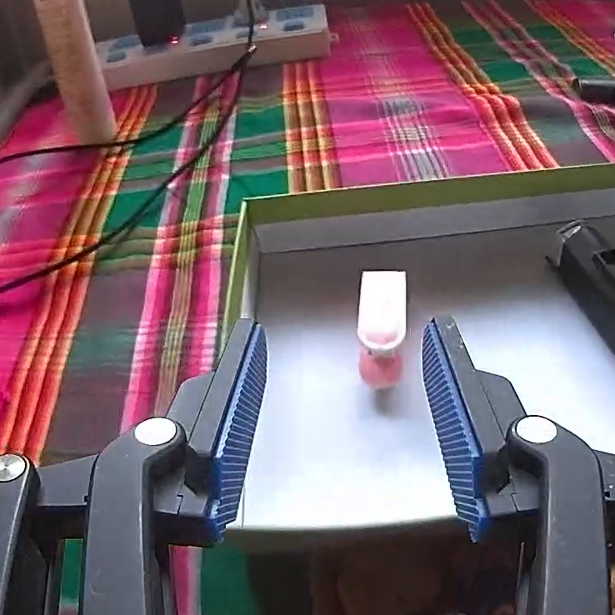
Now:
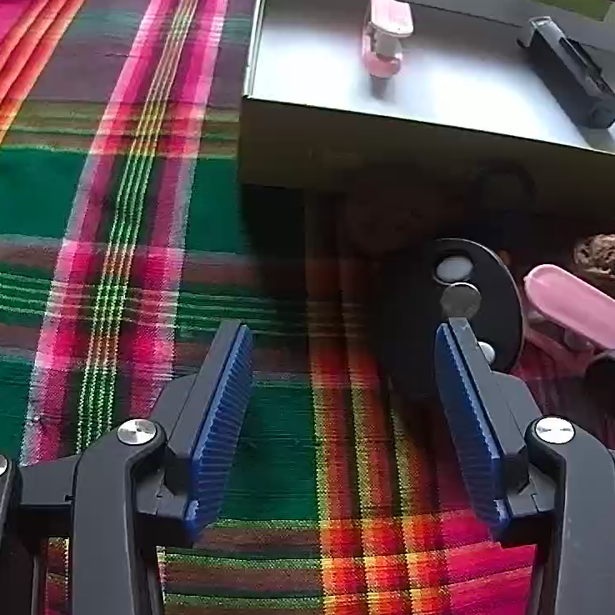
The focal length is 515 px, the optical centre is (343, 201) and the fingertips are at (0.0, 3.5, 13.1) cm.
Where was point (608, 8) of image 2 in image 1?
out of view
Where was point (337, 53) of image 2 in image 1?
[334, 357]
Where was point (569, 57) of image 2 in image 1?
[606, 281]
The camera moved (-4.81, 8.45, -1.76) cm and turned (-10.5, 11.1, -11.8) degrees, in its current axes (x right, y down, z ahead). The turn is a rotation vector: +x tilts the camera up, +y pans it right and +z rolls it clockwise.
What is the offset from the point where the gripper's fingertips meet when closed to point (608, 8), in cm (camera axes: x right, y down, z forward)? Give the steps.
In image 1: out of view, so can't triangulate
Depth ≈ 26.9 cm
Right of the camera ≈ 16.2 cm
Down from the camera ≈ -11.8 cm
Offset = (right, down, depth) − fingertips = (16.2, -11.8, 26.9) − (0.0, 3.5, 13.1) = (16.2, -15.3, 13.8) cm
If I closed now, would that point be between the fingertips? no
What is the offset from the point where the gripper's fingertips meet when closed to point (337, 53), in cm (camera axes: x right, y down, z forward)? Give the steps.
In image 1: (334, 357)
Lens distortion: small
Without the rotation = (334, 357) rotated by (10.5, -11.1, 11.8) degrees = (213, 246)
Disparity in y = 246 − 53 = 193 px
Pixels from centre = 246 − 201 = 45 px
Depth = (focal length × move down − pixels from centre × move ahead) ÷ disparity = (515 × 8.45 − 45 × (-1.76)) ÷ 193 = (4351.75 − (-79.2)) ÷ 193 = 4430.95 ÷ 193 = 23.0 cm
Right of the camera ≈ -0.3 cm
Down from the camera ≈ -6.8 cm
Offset = (right, down, depth) − fingertips = (-0.3, -6.8, 23.0) − (0.0, 3.5, 13.1) = (-0.3, -10.3, 9.9) cm
If I closed now, would that point be between the fingertips? no
